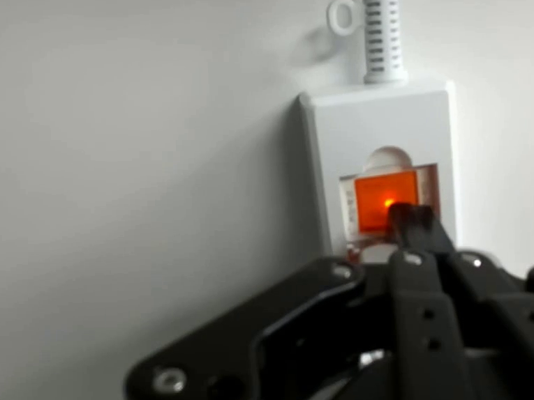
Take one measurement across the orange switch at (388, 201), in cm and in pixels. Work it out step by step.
True span ~ 2.1 cm
Edges: (357, 205), (416, 198)
Apparent span = sqrt((416 - 357)**2 + (205 - 198)**2) = 59 px
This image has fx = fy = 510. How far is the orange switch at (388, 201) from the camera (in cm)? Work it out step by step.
Depth = focal length * true span / apparent span = 510 * 2.1 / 59 = 18.2 cm
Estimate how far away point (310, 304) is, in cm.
10.6
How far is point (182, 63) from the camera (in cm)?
19.0
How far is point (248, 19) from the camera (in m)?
0.188
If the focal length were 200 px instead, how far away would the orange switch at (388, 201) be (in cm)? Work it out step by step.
Depth = focal length * true span / apparent span = 200 * 2.1 / 59 = 7.1 cm
